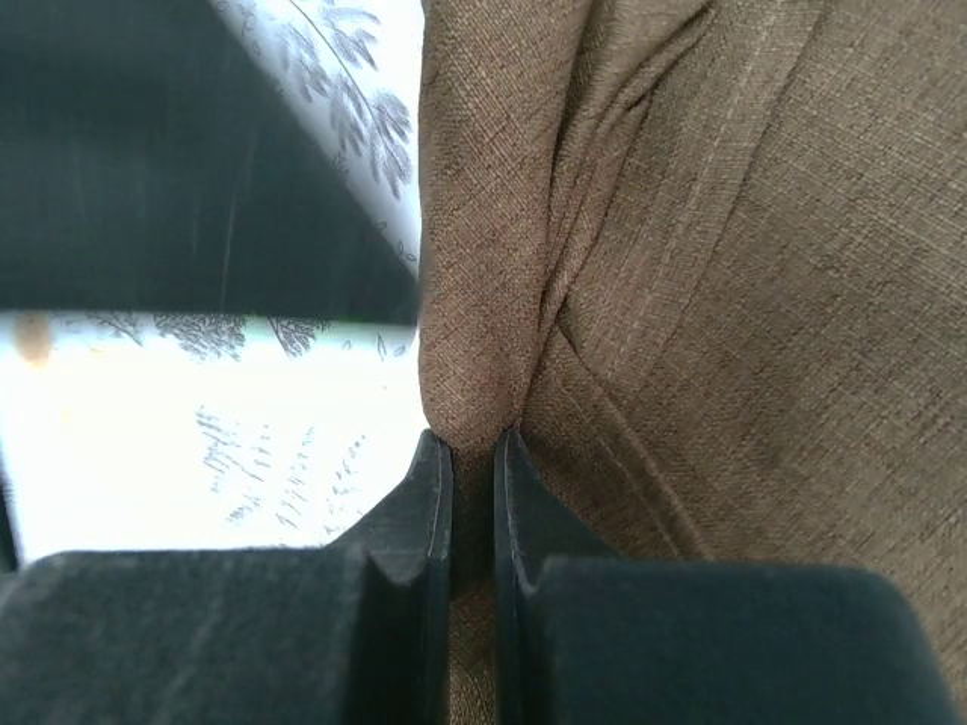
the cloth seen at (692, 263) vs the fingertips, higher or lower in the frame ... higher
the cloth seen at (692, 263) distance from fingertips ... 6.7 cm
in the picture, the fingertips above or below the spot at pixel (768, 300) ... below
